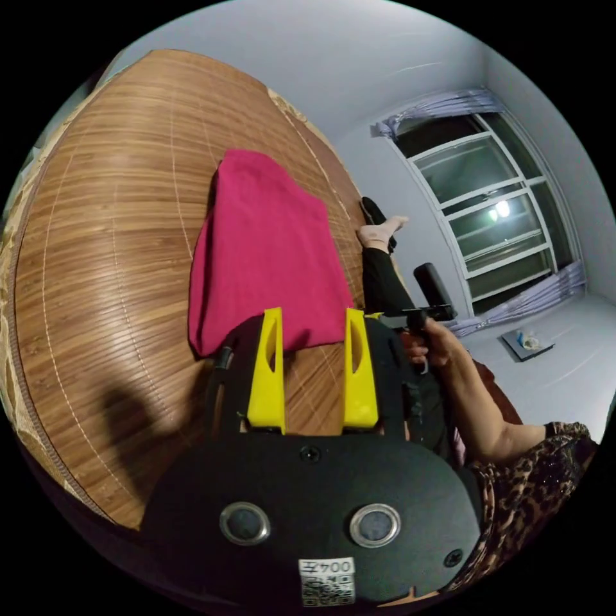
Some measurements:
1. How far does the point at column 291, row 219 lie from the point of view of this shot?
11.8 inches
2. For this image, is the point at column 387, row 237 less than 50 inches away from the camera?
yes
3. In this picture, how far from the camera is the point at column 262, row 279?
8.4 inches
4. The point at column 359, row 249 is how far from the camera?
25.4 inches
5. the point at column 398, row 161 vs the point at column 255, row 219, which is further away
the point at column 398, row 161
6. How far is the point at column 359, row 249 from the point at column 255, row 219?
19.8 inches
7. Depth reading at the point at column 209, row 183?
7.5 inches
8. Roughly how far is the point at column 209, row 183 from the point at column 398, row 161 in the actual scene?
102.8 inches
